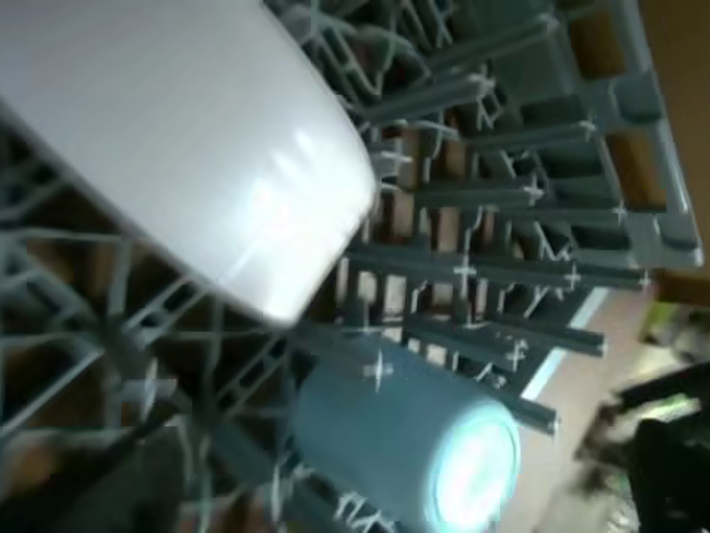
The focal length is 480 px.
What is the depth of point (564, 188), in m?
0.339
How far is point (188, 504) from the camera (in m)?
0.206
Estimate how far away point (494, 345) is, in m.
0.230
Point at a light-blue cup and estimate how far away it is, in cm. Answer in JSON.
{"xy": [397, 430], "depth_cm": 18.4}
